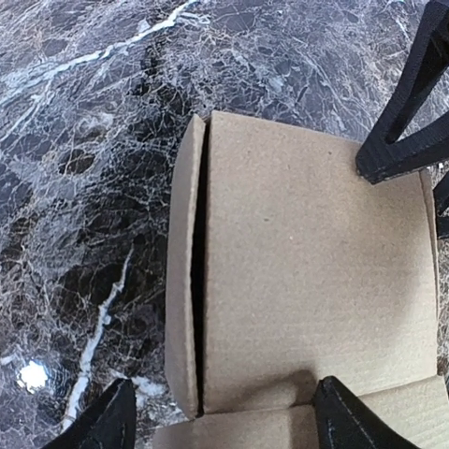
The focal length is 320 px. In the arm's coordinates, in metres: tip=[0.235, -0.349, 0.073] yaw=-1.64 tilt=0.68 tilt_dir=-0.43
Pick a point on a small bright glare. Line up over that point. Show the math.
Small bright glare: pixel (33, 378)
Where the gripper would land: (229, 395)
Error right in the picture ~ -0.082 m
Error up in the picture ~ -0.012 m (measured in the arm's xy plane; from this camera angle, the point appears above the landing spot)
Picture right, in the arm's axes = (cos(yaw), sin(yaw)) = (cos(-1.64), sin(-1.64)) = (-0.069, -0.998)
Picture up, in the arm's axes = (-sin(yaw), cos(yaw)) = (0.998, -0.069)
Move = error right * picture right + error up * picture up = -0.082 * (-0.069, -0.998) + (-0.012) * (0.998, -0.069) = (-0.006, 0.083) m
Target = tip + move = (0.235, -0.349) + (-0.006, 0.083) = (0.229, -0.266) m
Distance to move = sqrt((-0.006)**2 + 0.083**2) = 0.083 m
Lined up to begin with (within 0.02 m)? 0.083 >= 0.02, so no
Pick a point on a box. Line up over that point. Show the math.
Box: pixel (302, 271)
Where the gripper would land: (229, 395)
Error right in the picture ~ 0.024 m
Error up in the picture ~ 0.040 m
Picture right, in the arm's axes = (cos(yaw), sin(yaw)) = (cos(-1.64), sin(-1.64)) = (-0.069, -0.998)
Picture up, in the arm's axes = (-sin(yaw), cos(yaw)) = (0.998, -0.069)
Move = error right * picture right + error up * picture up = 0.024 * (-0.069, -0.998) + 0.040 * (0.998, -0.069) = (0.038, -0.027) m
Target = tip + move = (0.235, -0.349) + (0.038, -0.027) = (0.273, -0.376) m
Distance to move = sqrt(0.038**2 + (-0.027)**2) = 0.047 m
Lined up to begin with (within 0.02 m)? 0.047 >= 0.02, so no
